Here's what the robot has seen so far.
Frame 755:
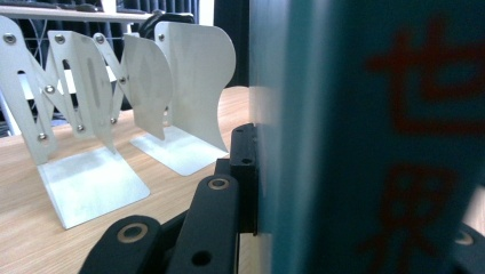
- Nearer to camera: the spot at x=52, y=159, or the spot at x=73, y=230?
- The spot at x=73, y=230.
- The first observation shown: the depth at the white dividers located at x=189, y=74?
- 37.8 centimeters, roughly.
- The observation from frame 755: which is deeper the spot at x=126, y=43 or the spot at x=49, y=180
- It would be the spot at x=126, y=43.
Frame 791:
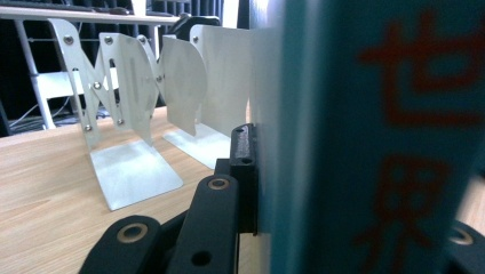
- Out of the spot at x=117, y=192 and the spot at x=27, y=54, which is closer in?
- The spot at x=117, y=192 is in front.
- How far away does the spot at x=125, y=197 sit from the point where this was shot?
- The camera is 27.3 centimeters from the spot at x=125, y=197.
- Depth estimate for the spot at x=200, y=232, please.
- Somewhere near 6.1 centimeters.
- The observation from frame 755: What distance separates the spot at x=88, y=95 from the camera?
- Looks like 31.5 centimeters.
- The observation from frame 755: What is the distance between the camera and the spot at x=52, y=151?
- The camera is 31.6 centimeters from the spot at x=52, y=151.
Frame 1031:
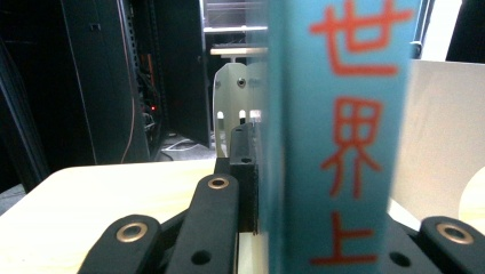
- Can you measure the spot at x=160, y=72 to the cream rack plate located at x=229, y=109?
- Just about 179.6 centimeters.
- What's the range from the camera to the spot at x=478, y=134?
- About 20.9 centimeters from the camera.
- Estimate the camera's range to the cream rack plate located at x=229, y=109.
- The depth is 26.1 centimeters.
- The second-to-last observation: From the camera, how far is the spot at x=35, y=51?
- It's 144.1 centimeters away.
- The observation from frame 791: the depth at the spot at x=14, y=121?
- About 149.0 centimeters from the camera.
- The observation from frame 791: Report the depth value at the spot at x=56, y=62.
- The depth is 154.9 centimeters.
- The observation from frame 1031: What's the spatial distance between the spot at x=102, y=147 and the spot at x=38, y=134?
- Looks like 28.8 centimeters.
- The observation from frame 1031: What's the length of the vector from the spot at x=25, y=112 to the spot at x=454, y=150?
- approx 139.8 centimeters
